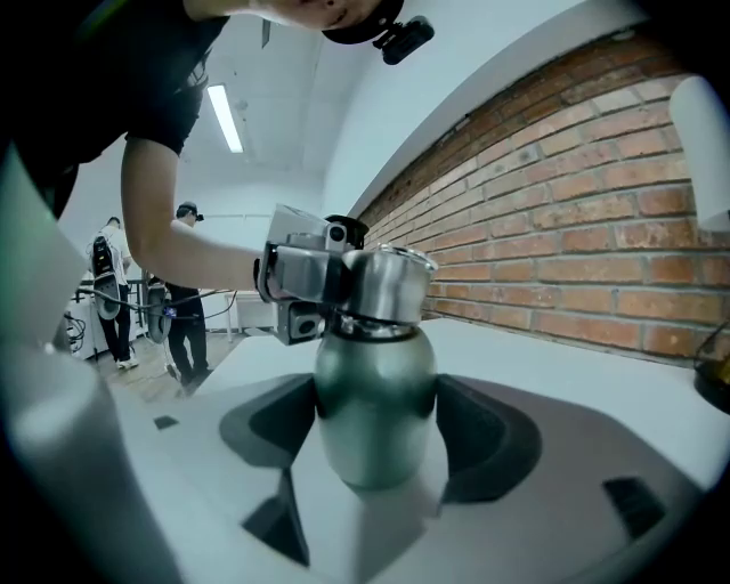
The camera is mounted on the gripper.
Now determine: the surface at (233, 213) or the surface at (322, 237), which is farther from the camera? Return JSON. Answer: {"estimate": "surface at (233, 213)"}
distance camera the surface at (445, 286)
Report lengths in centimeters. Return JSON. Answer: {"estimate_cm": 59.6}
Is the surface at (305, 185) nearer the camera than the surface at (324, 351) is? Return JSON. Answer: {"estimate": false}
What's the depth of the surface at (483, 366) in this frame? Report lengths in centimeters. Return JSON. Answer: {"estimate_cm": 23.4}
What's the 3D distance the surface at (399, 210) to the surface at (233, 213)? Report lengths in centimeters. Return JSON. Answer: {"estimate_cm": 333.2}
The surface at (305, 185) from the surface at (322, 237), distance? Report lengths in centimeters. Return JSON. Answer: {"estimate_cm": 381.8}
